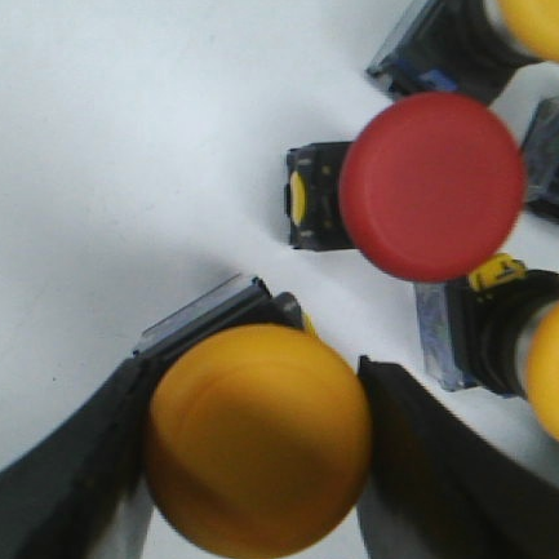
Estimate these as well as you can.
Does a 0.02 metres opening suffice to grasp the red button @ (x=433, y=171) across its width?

nope

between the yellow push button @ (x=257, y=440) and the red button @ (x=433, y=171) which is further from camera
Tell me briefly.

The red button is the farther one.

